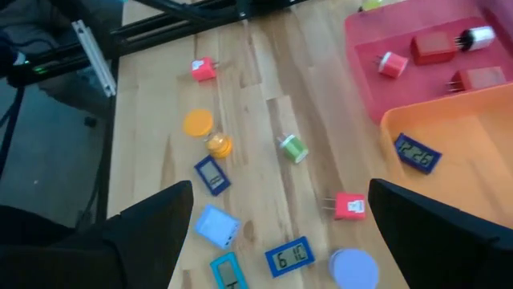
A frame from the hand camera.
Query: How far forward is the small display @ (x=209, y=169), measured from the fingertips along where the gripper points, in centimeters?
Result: 29.7 cm
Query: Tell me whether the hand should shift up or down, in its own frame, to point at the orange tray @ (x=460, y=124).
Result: down
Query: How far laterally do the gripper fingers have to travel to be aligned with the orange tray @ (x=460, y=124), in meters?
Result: right by 0.291 m
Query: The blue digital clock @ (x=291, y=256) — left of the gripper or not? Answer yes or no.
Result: no
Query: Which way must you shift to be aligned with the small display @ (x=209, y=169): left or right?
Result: left
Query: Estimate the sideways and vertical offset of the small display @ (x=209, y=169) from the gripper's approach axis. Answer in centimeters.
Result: left by 9.7 cm, down by 13.7 cm
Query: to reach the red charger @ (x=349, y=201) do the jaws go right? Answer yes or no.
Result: yes
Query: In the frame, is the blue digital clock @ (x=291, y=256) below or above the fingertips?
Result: below
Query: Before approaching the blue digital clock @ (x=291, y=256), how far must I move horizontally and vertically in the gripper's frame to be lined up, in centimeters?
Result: right by 3.1 cm, down by 21.7 cm
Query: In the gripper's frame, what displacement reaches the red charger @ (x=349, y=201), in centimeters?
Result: right by 10.9 cm, down by 14.0 cm, forward by 20.5 cm
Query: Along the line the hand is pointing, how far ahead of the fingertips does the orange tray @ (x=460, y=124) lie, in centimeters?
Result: 28.1 cm
